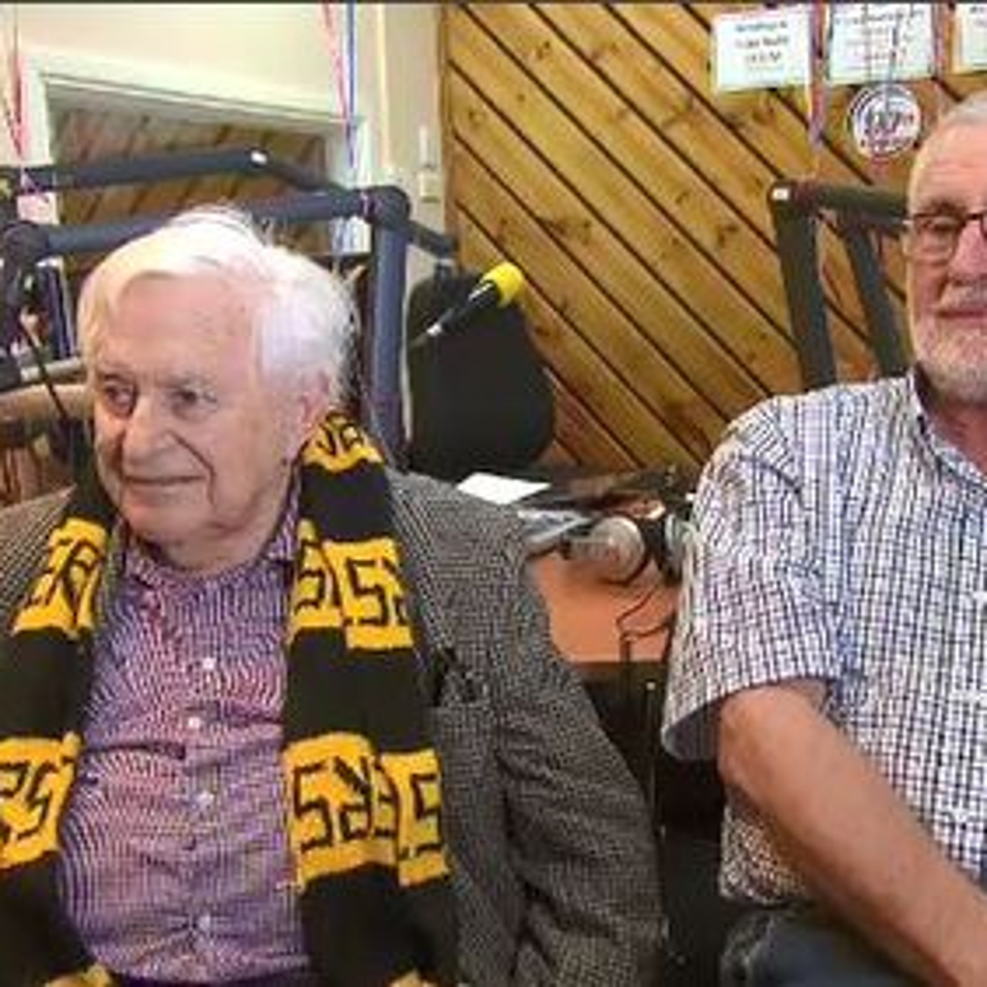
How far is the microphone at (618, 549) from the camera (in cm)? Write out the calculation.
Opposite edges: (561, 551), (689, 541)
True size parallel to the image plane ≈ 16.5 cm
Apparent size = √((689 − 561)² + (551 − 541)²) = 128 px
Focal length ≈ 1360 px
Distance from the camera = focal length × true size / apparent size = 1360 × 16.5 / 128 = 175.3 cm
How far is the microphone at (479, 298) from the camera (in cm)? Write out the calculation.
Opposite edges: (410, 341), (528, 282)
True size parallel to the image plane ≈ 22.1 cm
Apparent size = √((528 − 410)² + (341 − 282)²) = 132 px
Distance from the camera = focal length × true size / apparent size = 1360 × 22.1 / 132 = 227.7 cm
